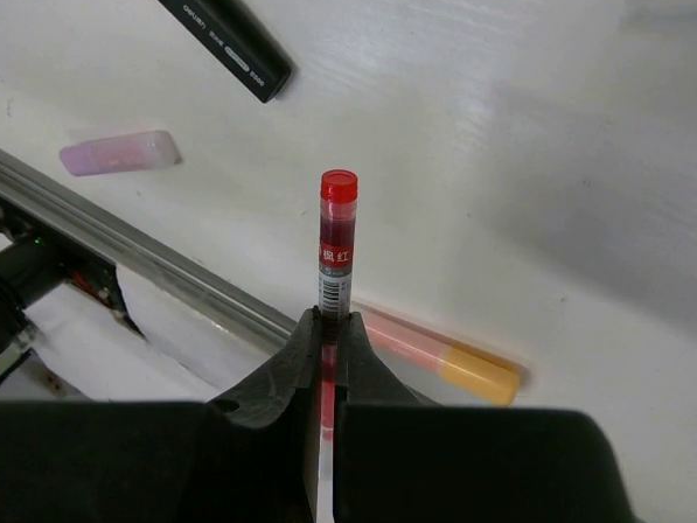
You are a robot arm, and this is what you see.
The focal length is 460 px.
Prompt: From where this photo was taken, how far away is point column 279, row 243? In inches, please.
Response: 11.8 inches.

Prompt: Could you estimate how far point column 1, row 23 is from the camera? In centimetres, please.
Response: Close to 30.8 centimetres.

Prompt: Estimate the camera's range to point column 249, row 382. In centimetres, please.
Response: Maybe 8.8 centimetres.

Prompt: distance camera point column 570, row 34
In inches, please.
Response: Depth: 5.9 inches.

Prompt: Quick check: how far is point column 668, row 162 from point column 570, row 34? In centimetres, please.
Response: The distance is about 5.7 centimetres.

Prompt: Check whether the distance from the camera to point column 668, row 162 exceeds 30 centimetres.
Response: No.

